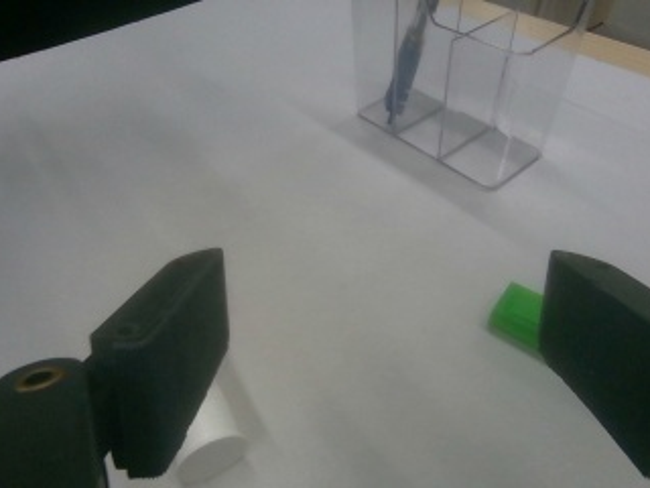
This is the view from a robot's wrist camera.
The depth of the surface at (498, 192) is 26.6 centimetres.
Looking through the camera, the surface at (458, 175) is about 27.9 centimetres away.
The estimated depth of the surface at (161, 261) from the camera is 25.0 centimetres.
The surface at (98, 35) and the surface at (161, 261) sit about 34.6 centimetres from each other.
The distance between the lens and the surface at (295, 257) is 24.4 centimetres.
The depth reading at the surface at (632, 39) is 180.3 centimetres.
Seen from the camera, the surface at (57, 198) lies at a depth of 29.4 centimetres.
